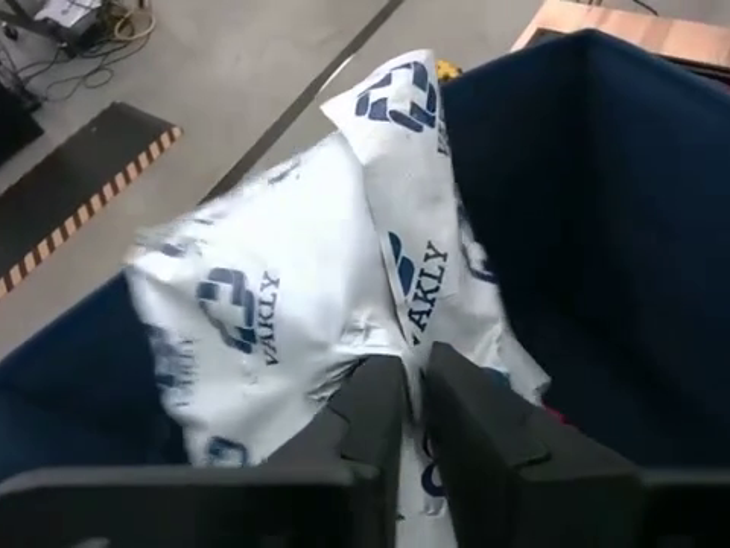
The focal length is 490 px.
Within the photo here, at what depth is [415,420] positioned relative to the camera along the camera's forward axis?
0.339 feet

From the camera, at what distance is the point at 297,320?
0.343 ft

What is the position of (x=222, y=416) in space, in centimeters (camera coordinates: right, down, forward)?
(-3.3, 3.3, 11.4)

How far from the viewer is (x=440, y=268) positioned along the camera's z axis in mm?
114

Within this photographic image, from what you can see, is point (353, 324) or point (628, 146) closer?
point (353, 324)

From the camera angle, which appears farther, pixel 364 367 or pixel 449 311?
pixel 449 311

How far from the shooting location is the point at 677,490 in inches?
1.34

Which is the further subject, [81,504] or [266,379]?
[266,379]

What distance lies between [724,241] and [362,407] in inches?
12.07

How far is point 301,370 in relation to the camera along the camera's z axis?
0.11 m

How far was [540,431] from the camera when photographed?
6.6 centimetres

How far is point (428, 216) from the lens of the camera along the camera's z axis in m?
0.11

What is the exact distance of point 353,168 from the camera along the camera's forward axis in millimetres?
109

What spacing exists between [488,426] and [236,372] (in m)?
0.07

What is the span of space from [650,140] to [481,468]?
30.1 cm

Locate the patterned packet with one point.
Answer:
[320,289]

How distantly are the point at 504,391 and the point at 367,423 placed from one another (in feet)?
0.08

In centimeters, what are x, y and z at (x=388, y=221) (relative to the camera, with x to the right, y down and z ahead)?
(0.5, -1.2, 10.9)
